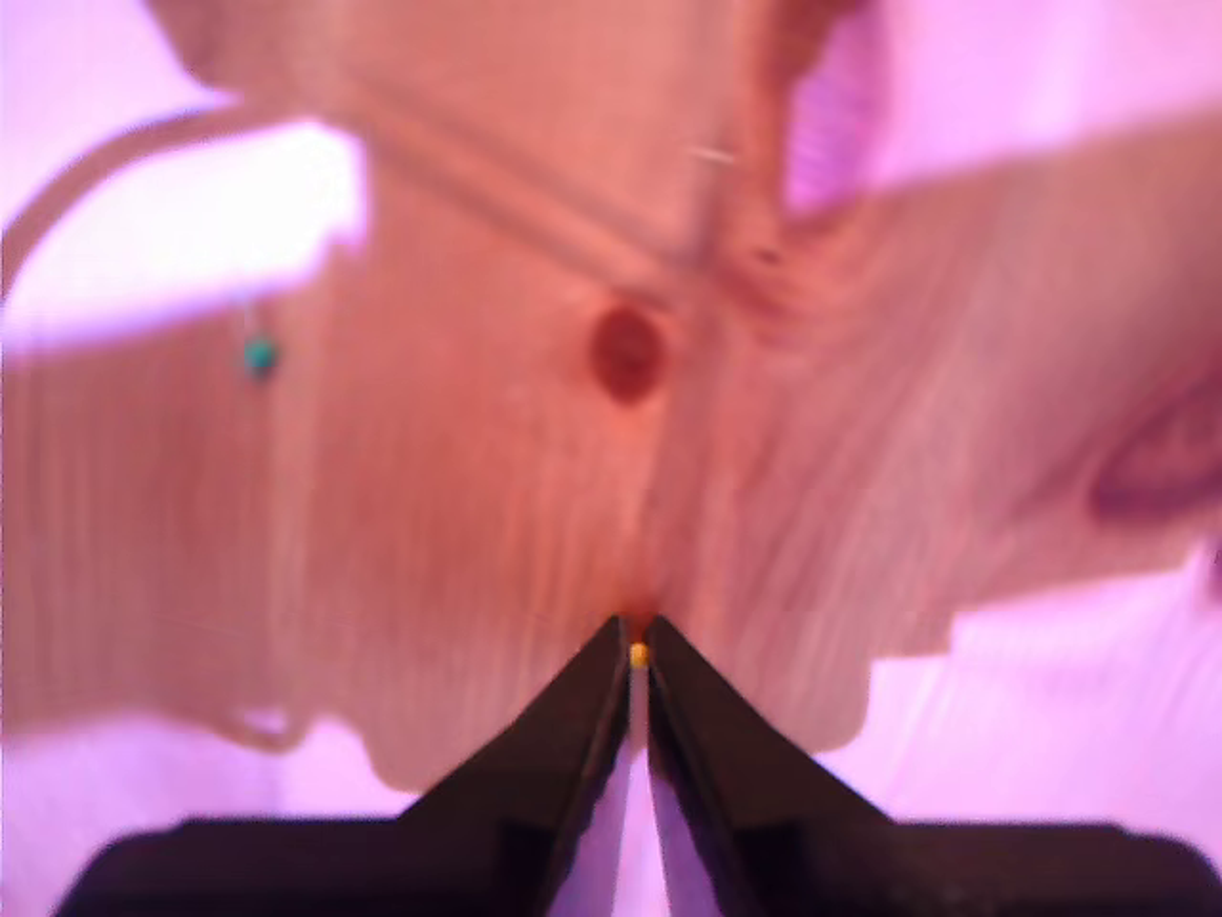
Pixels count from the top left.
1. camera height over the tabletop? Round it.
The camera is at 11 centimeters.
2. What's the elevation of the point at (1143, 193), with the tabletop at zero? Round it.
Its height is 0 centimeters.
